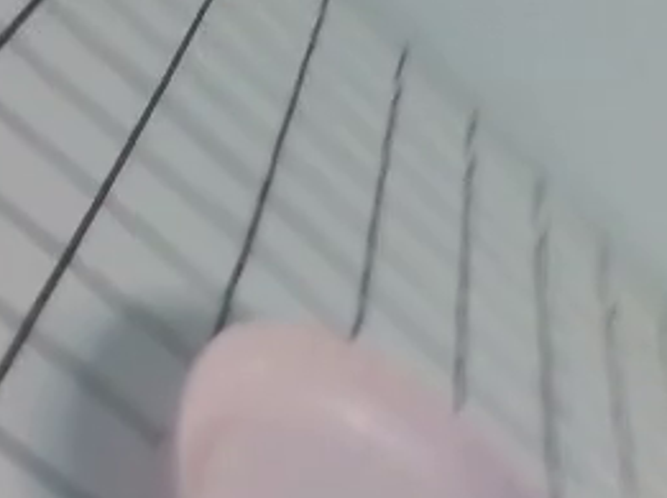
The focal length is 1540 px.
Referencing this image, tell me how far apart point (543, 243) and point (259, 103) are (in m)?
0.192

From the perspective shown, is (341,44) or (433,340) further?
(341,44)

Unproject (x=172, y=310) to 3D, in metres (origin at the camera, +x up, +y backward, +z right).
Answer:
(-0.017, -0.442, -0.045)

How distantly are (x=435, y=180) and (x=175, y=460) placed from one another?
34.5cm

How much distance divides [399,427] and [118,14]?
18.9cm

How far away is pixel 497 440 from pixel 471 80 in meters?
0.279

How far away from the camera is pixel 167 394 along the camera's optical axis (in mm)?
410

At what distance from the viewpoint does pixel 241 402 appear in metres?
0.417

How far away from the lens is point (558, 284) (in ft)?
2.306

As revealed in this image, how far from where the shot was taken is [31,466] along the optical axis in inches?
13.85

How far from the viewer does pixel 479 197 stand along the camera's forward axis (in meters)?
0.704

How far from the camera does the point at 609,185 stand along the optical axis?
0.789m

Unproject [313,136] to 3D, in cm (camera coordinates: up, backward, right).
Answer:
(4.4, -60.8, -0.8)

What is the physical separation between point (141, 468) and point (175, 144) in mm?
162

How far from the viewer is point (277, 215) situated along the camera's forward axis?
53.4cm

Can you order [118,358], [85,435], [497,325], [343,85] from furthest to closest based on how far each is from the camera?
[343,85]
[497,325]
[118,358]
[85,435]

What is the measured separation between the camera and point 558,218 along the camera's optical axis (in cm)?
77.3

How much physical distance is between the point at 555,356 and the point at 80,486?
1.039 ft

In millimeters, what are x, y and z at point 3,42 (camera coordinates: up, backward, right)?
(63, -481, -100)

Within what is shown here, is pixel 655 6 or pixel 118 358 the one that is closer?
pixel 118 358

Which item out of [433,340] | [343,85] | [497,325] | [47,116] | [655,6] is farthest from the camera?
[655,6]

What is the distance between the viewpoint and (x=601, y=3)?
0.748 m

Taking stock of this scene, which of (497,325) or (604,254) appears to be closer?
(497,325)
